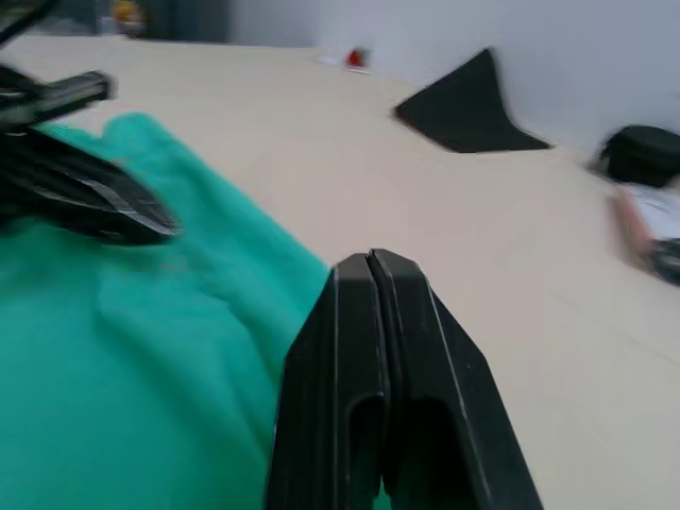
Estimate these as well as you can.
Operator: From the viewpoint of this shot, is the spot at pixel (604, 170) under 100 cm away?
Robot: Yes.
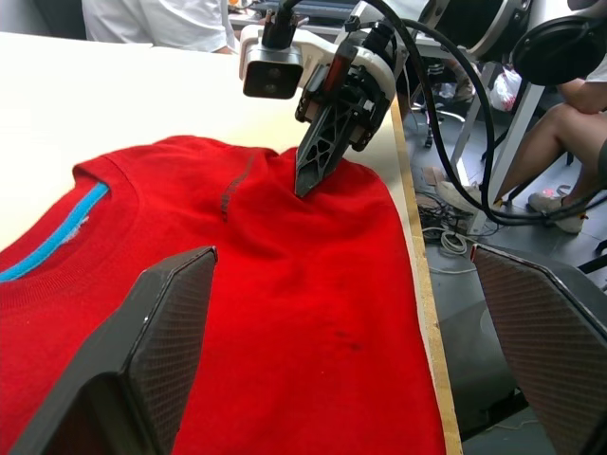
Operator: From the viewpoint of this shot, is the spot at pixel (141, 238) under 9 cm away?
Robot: No.
